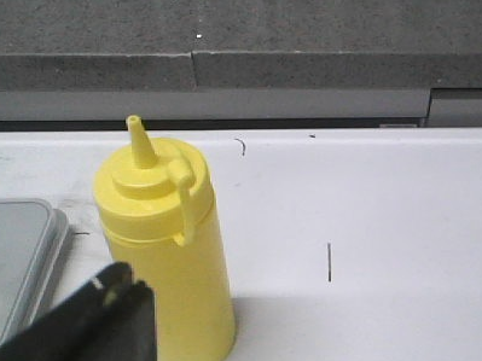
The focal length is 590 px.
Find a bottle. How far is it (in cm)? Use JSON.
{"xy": [152, 188], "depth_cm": 29.6}
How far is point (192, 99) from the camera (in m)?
0.569
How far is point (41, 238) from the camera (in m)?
0.443
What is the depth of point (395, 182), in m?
0.536
